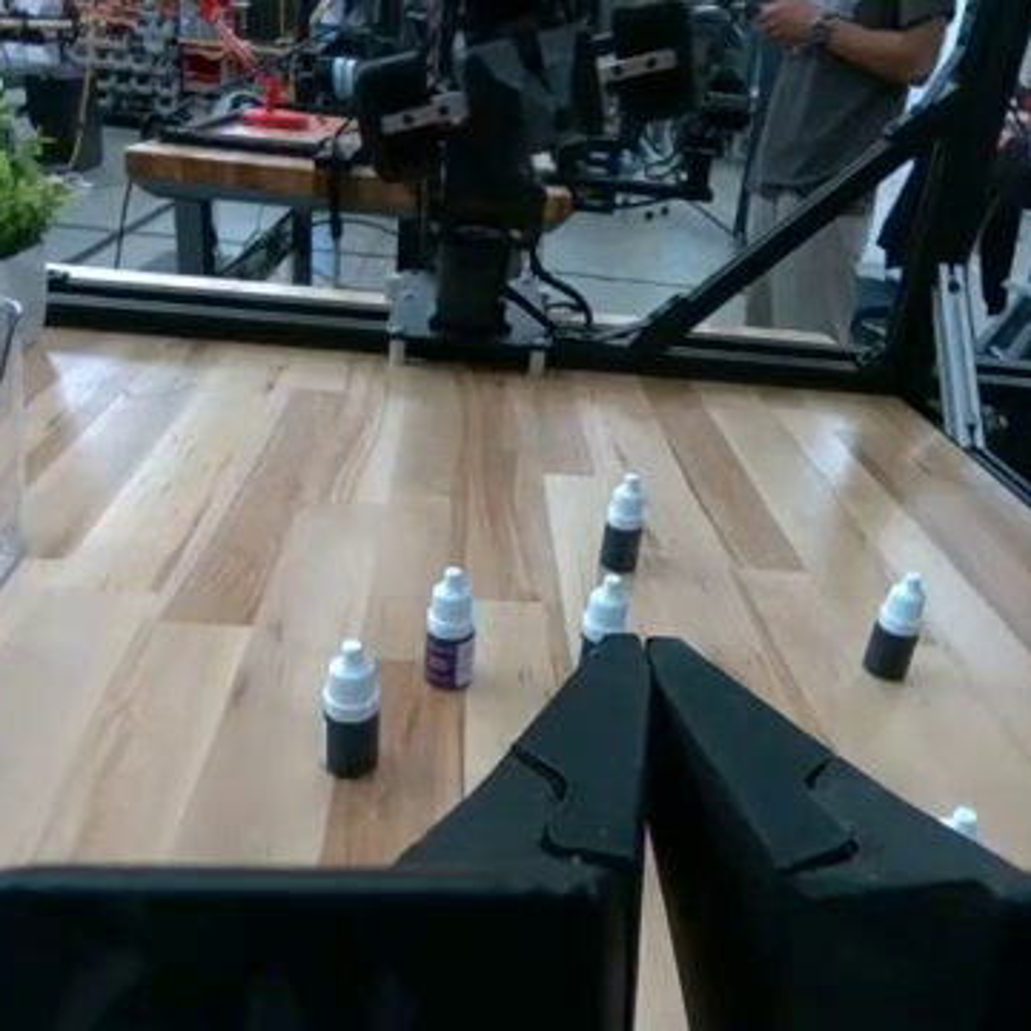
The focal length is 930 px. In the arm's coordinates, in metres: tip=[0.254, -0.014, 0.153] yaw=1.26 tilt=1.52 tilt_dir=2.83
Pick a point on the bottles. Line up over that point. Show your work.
Bottles: at (445, 628)
Going straight down, the gripper lands: below the picture
Gap right in the picture ≈ -0.049 m
Gap up in the picture ≈ 0.217 m
Picture right, in the arm's axes = (cos(yaw), sin(yaw)) = (cos(1.26), sin(1.26)) = (0.306, 0.952)
Picture up, in the arm's axes = (-sin(yaw), cos(yaw)) = (-0.952, 0.306)
Move = gap right × picture right + gap up × picture up = -0.049 × (0.306, 0.952) + 0.217 × (-0.952, 0.306) = (-0.222, 0.020) m
New position = tip + move = (0.254, -0.014) + (-0.222, 0.020) = (0.032, 0.006) m
Length of the move = √((-0.222)² + 0.020²) = 0.223 m
Lined up to begin with (within 0.02 m)? 0.223 ≥ 0.02, so no
